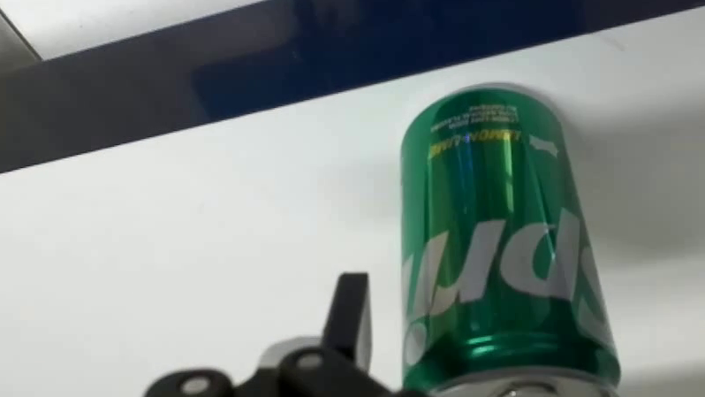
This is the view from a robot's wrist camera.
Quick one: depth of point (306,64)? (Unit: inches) 9.2in
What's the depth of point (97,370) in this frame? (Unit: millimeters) 359mm
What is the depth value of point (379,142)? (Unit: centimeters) 22.8cm
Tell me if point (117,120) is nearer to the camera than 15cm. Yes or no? no
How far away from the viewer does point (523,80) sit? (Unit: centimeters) 20.8cm
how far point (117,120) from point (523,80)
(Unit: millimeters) 148mm
